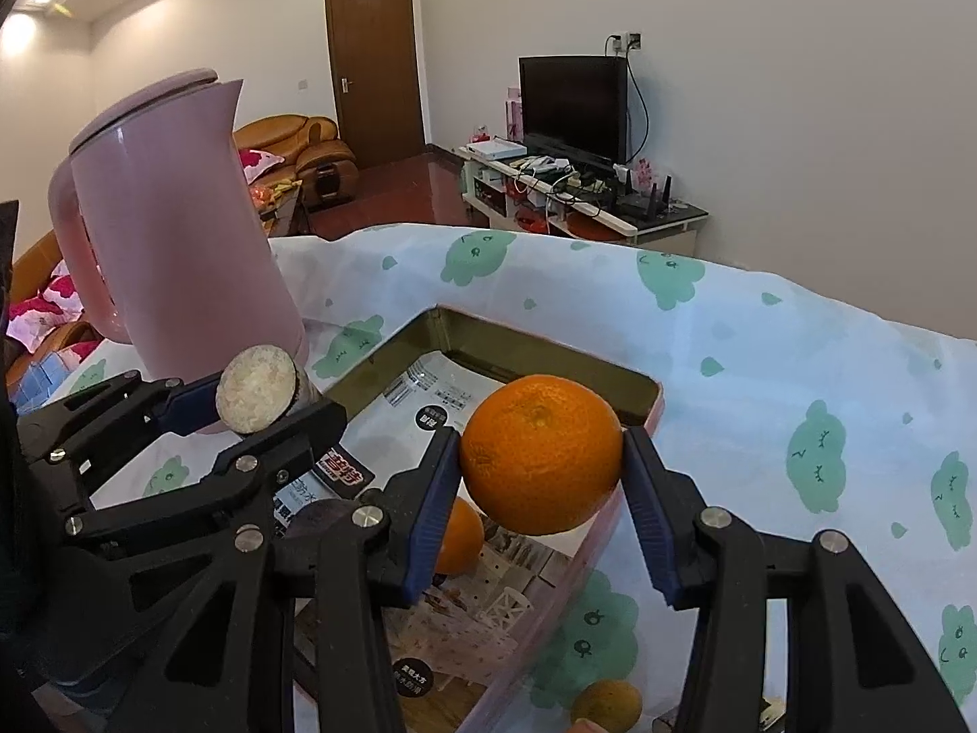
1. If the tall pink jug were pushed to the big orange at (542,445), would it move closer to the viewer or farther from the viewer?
closer
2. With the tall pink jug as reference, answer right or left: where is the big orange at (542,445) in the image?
right
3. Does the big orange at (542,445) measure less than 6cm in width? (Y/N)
Y.
